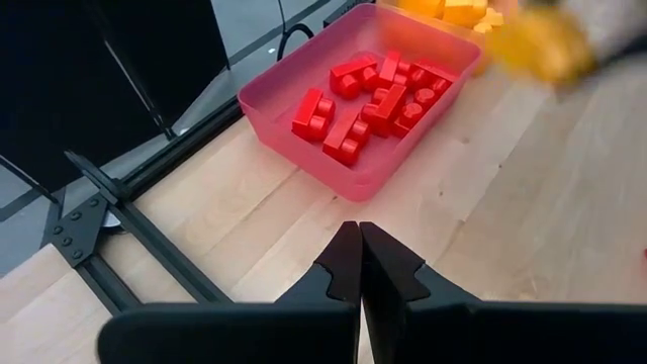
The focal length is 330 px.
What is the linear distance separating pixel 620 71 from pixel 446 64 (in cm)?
26.8

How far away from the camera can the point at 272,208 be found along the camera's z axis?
0.367m

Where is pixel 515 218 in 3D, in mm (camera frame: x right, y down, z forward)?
(204, 37, 351)

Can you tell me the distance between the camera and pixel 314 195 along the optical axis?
0.375 meters

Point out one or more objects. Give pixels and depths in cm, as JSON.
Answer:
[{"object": "black frame rail", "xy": [154, 240], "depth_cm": 33.1}]

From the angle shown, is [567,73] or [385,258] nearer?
[385,258]

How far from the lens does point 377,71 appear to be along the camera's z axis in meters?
0.484

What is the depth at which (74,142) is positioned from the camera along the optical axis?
131.7 centimetres

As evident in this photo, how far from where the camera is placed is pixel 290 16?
86.00 inches

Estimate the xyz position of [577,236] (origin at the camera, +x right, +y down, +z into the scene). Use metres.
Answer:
(0.262, 0.053, 0.338)

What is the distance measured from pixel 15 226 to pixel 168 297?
5.091 ft

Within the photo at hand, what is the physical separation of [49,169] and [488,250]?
163.7cm

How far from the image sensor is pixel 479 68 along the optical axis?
47.0cm

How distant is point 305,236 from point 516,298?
0.696 feet

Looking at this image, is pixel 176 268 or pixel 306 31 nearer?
pixel 176 268

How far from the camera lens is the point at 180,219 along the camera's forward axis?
36.3 centimetres

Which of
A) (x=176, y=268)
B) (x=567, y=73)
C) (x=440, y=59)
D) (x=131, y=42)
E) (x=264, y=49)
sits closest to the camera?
(x=567, y=73)

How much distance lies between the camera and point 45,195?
138.5 cm
